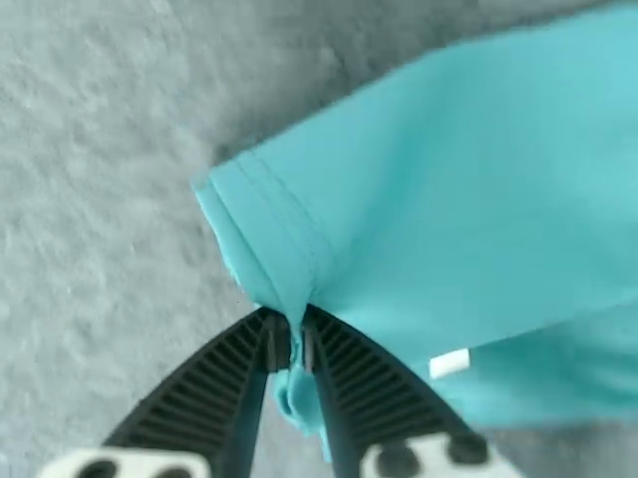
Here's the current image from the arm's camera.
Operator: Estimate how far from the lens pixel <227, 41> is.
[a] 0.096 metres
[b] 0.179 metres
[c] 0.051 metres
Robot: [b] 0.179 metres
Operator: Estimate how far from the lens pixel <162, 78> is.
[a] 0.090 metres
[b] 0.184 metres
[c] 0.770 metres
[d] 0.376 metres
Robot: [b] 0.184 metres
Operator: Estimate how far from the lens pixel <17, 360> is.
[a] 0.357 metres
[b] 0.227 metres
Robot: [b] 0.227 metres
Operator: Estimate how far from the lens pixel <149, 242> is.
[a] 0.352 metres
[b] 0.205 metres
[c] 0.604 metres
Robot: [b] 0.205 metres
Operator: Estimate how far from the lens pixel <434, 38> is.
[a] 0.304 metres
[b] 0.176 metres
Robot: [b] 0.176 metres
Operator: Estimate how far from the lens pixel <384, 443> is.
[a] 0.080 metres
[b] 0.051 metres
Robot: [a] 0.080 metres
